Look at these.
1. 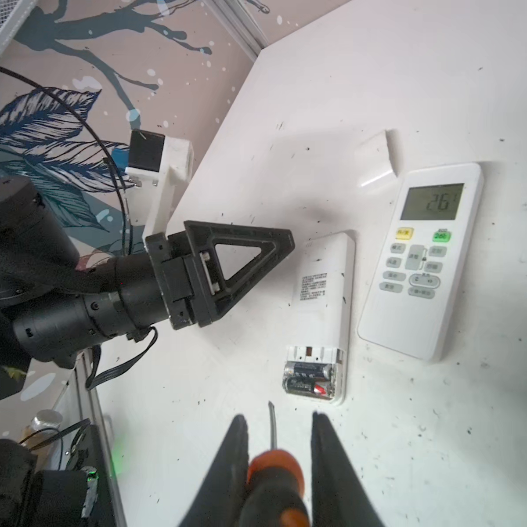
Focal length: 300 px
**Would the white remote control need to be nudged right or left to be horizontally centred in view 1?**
left

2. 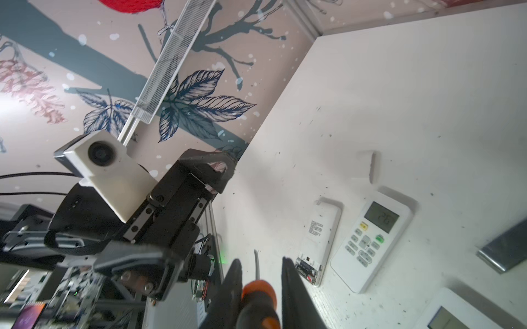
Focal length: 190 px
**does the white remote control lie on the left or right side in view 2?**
right

